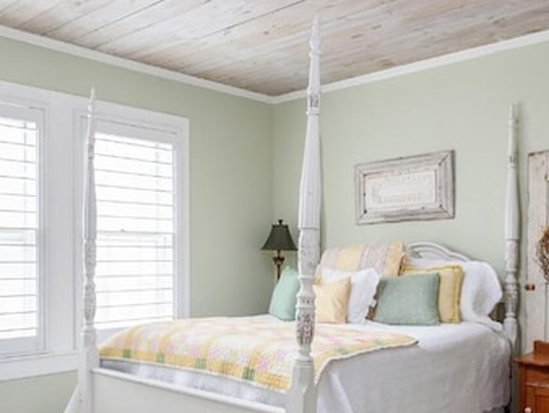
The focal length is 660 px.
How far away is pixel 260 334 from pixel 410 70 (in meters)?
2.44

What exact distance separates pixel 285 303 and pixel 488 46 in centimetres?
210

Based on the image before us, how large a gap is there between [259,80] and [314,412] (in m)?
3.16

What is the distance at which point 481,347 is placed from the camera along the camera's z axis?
3.82 metres

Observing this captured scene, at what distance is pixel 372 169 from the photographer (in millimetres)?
4957

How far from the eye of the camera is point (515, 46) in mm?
4362

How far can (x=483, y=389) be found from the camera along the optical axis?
12.5ft

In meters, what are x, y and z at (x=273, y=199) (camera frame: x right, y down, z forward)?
(-0.01, -0.05, 5.62)

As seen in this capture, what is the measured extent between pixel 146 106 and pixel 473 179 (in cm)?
229

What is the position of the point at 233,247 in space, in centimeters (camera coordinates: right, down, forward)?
(-33, 33, 526)

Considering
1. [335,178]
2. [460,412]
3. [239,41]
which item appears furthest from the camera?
[335,178]

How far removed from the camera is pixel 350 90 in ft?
17.0

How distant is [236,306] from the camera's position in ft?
17.3

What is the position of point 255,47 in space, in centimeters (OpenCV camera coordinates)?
(-13, -101, 438)

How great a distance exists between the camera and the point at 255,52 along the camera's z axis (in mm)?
4486

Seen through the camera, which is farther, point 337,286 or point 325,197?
point 325,197

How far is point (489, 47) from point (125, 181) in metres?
2.54

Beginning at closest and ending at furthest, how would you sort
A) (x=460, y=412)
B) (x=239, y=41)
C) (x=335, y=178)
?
(x=460, y=412) < (x=239, y=41) < (x=335, y=178)

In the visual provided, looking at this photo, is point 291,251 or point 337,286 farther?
point 291,251

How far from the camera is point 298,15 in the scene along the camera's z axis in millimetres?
3813

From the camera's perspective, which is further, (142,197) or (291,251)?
(291,251)

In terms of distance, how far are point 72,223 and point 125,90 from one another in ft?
3.43

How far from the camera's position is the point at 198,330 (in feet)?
11.1
